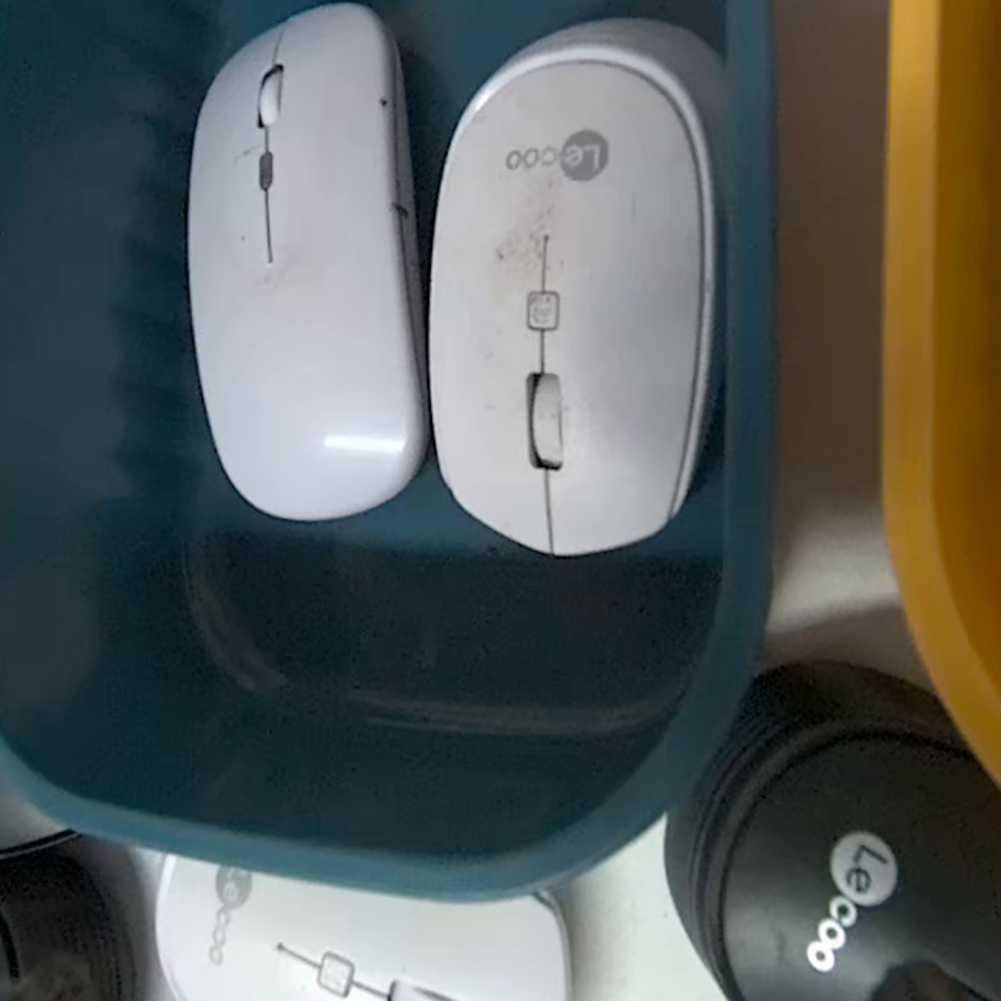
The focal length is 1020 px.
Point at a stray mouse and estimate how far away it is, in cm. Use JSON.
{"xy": [306, 322], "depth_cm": 21.8}
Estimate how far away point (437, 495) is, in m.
0.224
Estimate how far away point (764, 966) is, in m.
0.158
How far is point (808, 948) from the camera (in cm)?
15.4
